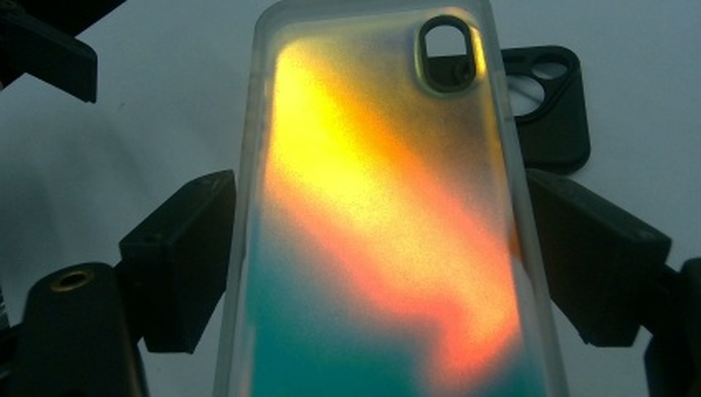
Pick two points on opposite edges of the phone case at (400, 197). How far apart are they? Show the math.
Physical size ≈ 6.7 cm
Endpoints: (240, 197), (526, 197)
Size in pixels = 526 - 240 = 286 px
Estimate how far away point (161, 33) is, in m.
0.329
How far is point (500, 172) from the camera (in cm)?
8.4
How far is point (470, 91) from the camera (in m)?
0.090
